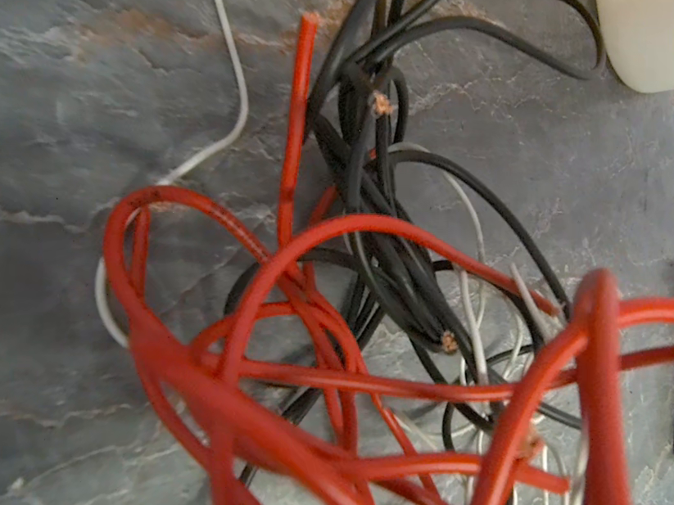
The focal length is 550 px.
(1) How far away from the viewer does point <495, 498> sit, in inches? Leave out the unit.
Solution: 2.5
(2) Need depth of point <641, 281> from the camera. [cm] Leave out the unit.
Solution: 31.5
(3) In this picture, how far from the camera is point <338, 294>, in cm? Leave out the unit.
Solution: 17.6
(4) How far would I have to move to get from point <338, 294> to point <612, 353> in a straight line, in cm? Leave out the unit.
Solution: 11.6
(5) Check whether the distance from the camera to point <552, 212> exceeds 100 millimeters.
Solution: yes
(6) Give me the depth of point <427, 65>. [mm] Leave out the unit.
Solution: 208
